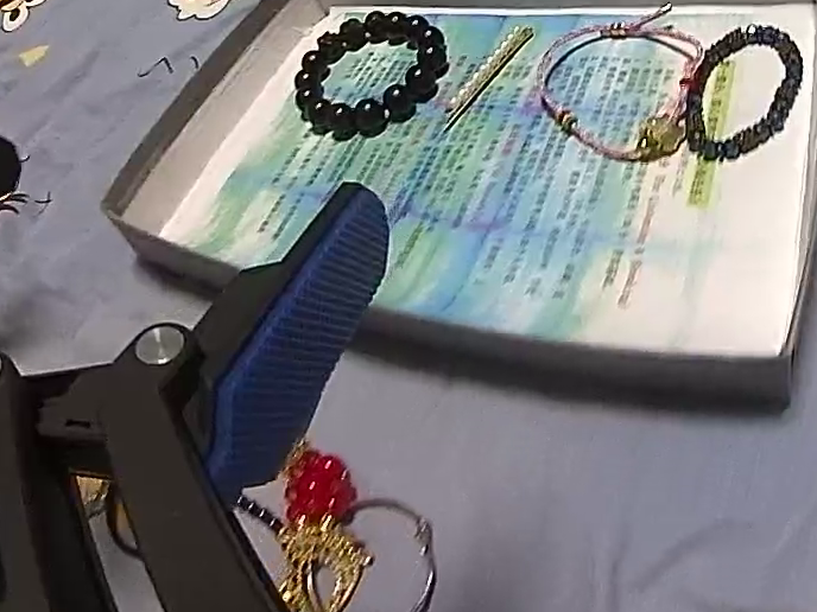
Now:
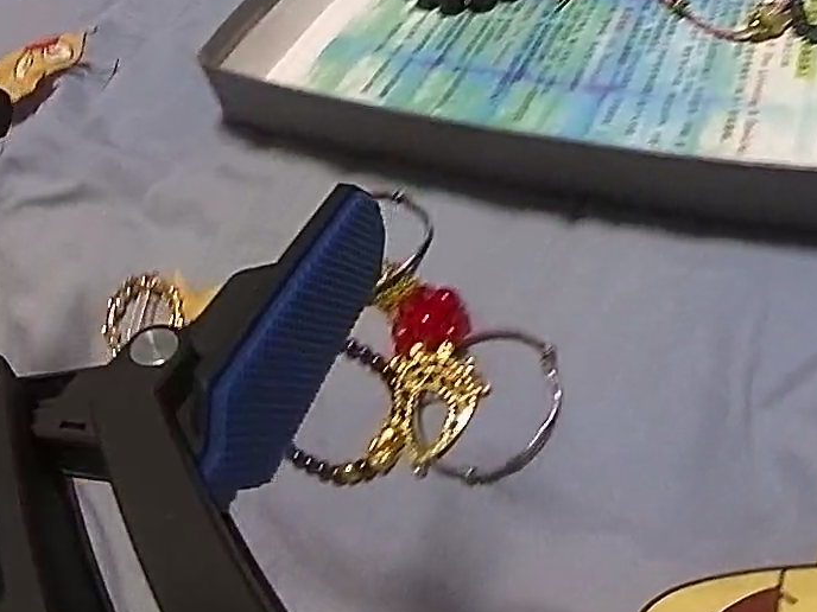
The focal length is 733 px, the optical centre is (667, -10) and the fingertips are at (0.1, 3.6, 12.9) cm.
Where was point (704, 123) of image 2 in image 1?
[587, 266]
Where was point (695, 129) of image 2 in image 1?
[576, 274]
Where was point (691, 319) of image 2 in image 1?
[563, 494]
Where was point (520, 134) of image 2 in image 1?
[396, 292]
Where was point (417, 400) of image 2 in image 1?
[308, 566]
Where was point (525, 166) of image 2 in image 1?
[394, 332]
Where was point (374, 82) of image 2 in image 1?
[270, 220]
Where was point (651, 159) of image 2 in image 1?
[513, 332]
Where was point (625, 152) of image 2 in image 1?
[489, 322]
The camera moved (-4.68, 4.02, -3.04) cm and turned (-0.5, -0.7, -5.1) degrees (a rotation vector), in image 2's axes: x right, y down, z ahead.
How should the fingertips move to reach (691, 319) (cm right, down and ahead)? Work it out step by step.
Match in image 1: (563, 494)
Lens distortion: too large to triangulate
Depth: about 20.0 cm
Right of the camera: about 0.7 cm
Down from the camera: about 9.7 cm
Offset = (right, down, depth) - fingertips = (0.7, 9.7, 20.0) - (0.1, 3.6, 12.9) = (0.6, 6.1, 7.1) cm
Would closing now pinch that exact spot? no
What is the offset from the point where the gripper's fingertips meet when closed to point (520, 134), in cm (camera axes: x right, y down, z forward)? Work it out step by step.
Match in image 1: (396, 292)
Lens distortion: too large to triangulate
Depth: about 22.5 cm
Right of the camera: about -4.6 cm
Down from the camera: about 4.6 cm
Offset = (right, down, depth) - fingertips = (-4.6, 4.6, 22.5) - (0.1, 3.6, 12.9) = (-4.7, 1.0, 9.6) cm
Would closing now pinch that exact spot? no
